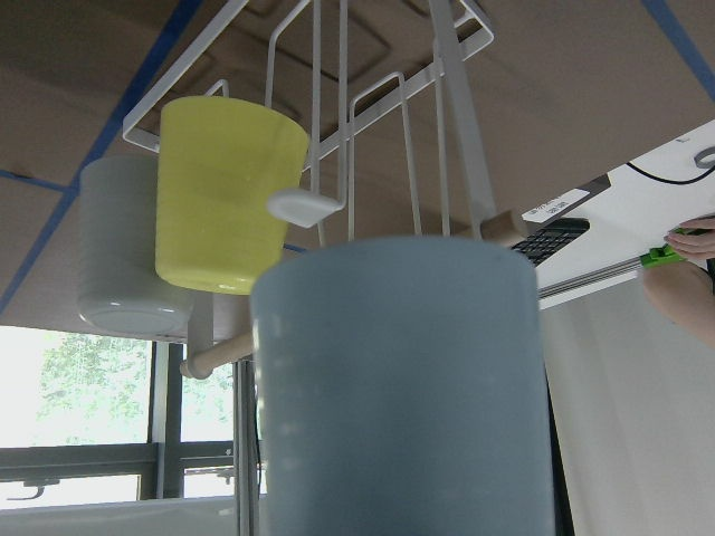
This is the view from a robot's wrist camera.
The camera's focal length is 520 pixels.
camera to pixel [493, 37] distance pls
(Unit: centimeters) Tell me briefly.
Measured from the camera, pixel [493, 37] is 31.6 centimeters away.
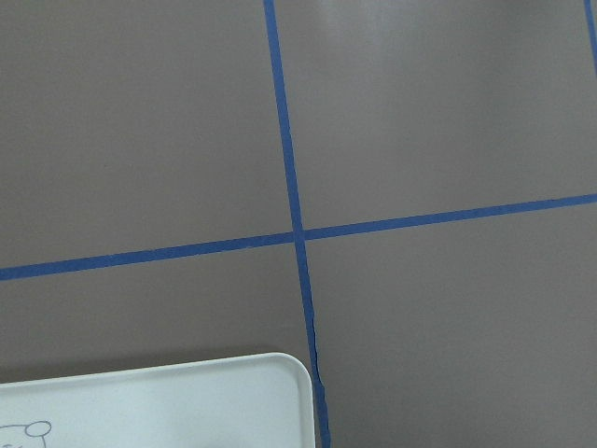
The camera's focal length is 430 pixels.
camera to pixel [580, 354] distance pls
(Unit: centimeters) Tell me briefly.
Measured from the camera, pixel [580, 354] is 48.3 centimeters away.
